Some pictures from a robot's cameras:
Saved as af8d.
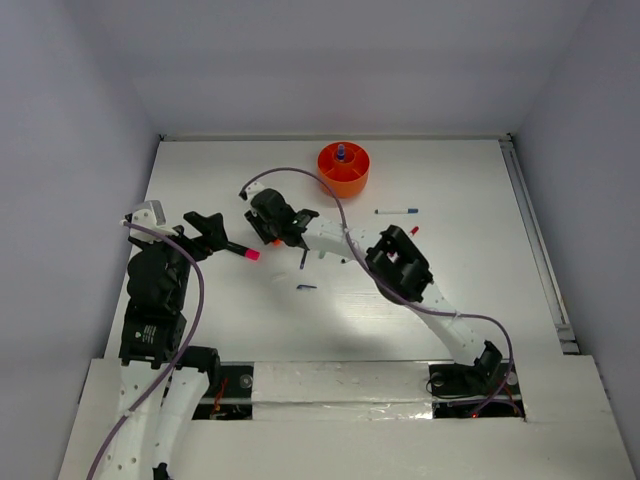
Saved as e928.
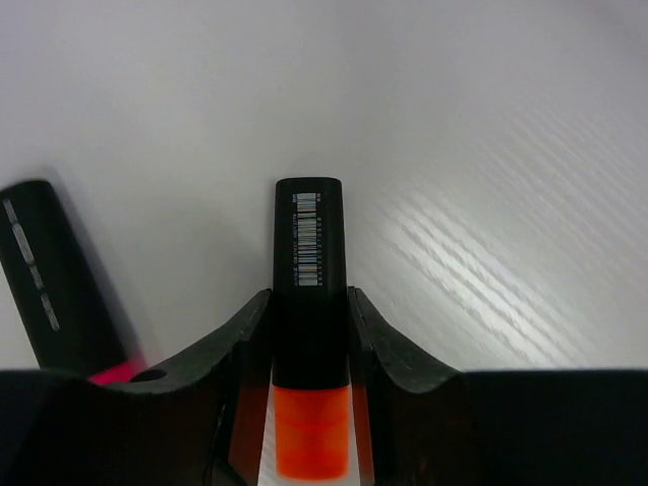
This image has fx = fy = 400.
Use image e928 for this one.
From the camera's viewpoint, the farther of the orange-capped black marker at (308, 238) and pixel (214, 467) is the orange-capped black marker at (308, 238).
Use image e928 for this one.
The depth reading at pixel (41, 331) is 0.133 meters.
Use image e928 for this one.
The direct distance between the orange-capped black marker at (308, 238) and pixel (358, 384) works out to 0.058 meters.
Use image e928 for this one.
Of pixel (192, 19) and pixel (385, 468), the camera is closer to pixel (385, 468).
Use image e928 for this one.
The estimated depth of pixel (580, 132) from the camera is 0.156 meters.
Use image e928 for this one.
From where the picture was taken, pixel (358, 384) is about 0.095 meters away.
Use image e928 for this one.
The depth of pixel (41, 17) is 0.149 meters.
